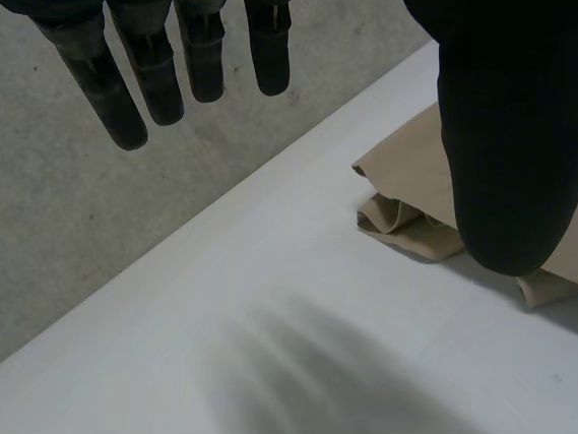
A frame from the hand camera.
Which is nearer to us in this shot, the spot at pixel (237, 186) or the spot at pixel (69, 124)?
the spot at pixel (69, 124)
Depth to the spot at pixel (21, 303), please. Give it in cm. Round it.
59 cm
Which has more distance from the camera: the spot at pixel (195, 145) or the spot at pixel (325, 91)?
the spot at pixel (325, 91)
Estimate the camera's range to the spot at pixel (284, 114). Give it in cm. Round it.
75 cm
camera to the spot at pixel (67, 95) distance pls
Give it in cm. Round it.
58 cm
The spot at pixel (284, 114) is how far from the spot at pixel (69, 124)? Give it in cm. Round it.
37 cm
